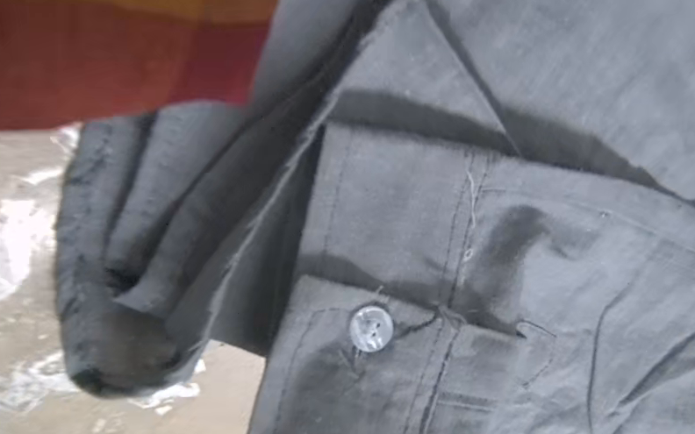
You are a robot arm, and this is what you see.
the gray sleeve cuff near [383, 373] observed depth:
162 millimeters
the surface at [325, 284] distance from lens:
152 millimeters
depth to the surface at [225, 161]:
151 millimeters
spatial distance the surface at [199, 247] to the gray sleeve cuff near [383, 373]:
58 millimeters
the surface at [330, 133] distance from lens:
146 millimeters
